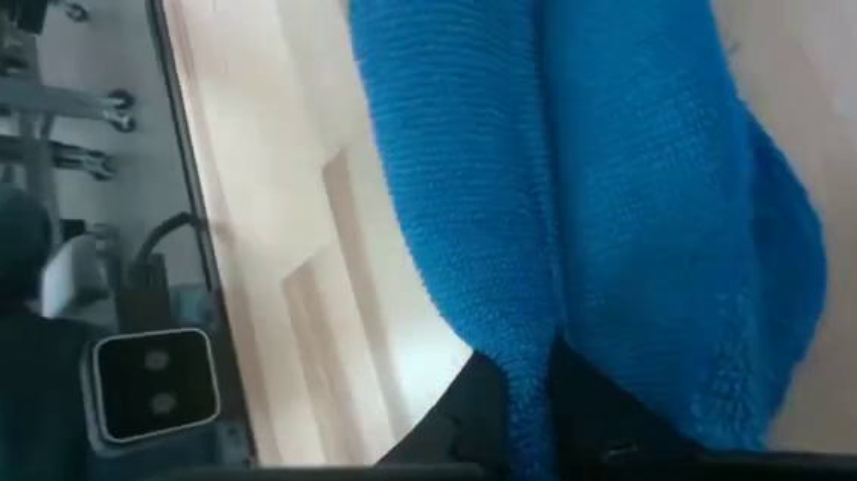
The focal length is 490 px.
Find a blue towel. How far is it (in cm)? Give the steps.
Pixel: (608, 218)
Edge pixels: (424, 282), (779, 154)
Apparent size = √((779 − 424)² + (282 − 154)²) = 377 px
Physical size ≈ 6.7 cm
Depth = focal length × physical size / apparent size = 490 × 6.7 / 377 = 8.7 cm
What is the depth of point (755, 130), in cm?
8.2
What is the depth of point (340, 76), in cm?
15.9
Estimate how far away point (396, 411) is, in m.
0.150
